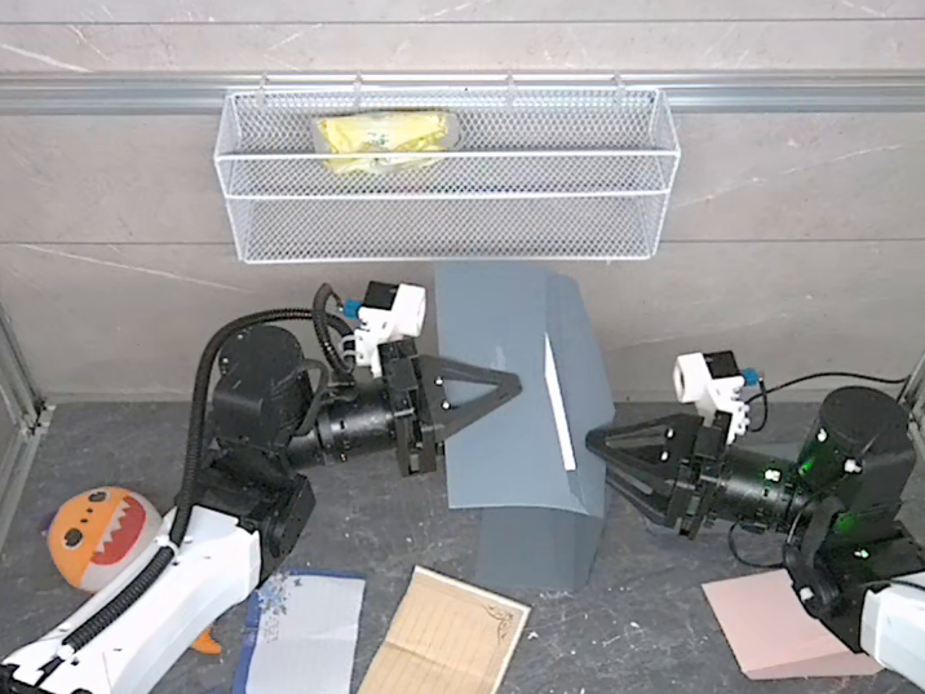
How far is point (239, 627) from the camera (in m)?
1.015
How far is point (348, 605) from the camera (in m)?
1.029
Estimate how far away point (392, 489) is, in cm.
113.9
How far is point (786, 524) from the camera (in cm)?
70.0
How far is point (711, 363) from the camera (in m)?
0.761
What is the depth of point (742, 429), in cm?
75.3
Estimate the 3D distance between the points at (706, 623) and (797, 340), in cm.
41.8
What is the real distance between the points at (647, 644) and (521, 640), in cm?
13.8
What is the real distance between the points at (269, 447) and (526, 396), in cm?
20.4
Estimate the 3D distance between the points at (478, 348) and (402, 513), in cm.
41.4
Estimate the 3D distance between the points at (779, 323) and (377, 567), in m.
0.585
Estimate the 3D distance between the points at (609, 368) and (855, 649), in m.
0.291
